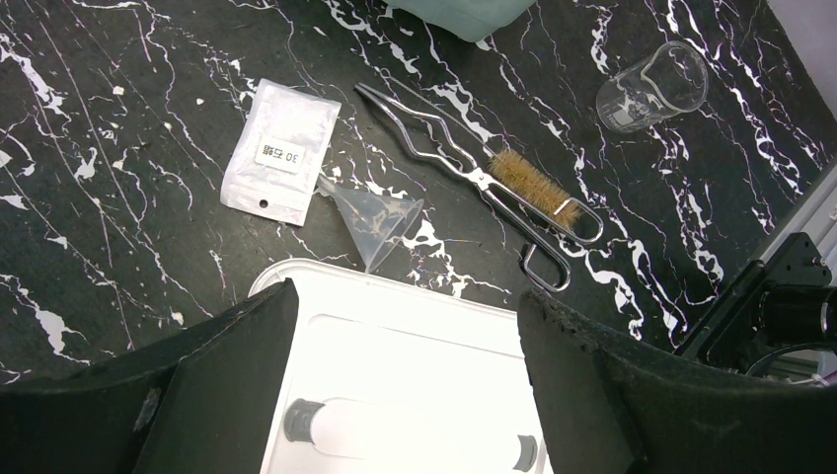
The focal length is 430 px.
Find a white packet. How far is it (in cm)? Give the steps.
Location: (274, 165)
Edge pixels: (259, 215), (297, 92)
Apparent size = √((297 - 259)² + (215 - 92)²) = 129 px
Actual size ≈ 9.2 cm
Depth = focal length × actual size / apparent size = 430 × 9.2 / 129 = 30.7 cm
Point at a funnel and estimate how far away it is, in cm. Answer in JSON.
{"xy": [379, 216], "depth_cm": 31.7}
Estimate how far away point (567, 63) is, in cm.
38.6
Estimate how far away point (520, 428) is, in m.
0.342
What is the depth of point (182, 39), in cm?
28.9
